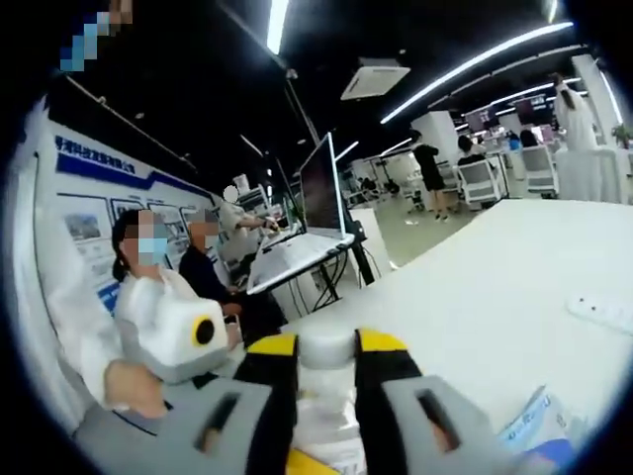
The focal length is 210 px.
Of the two, the monitor at (321, 192) and the table at (495, 287), the farther is the monitor.
Seen from the camera, point (343, 148) lies at a depth of 5.3 m.
Measured from the camera, point (406, 163) is 4.9 m away.
The real-world distance between the table at (495, 287) and the monitor at (321, 192) is approximately 0.5 m.
Seen from the camera, point (445, 137) lies at a depth of 4.2 m.
When point (209, 202) and point (403, 237) are compared by distance to the camera, the closer is point (403, 237).
Point (463, 128) has a depth from the camera of 4.1 m.
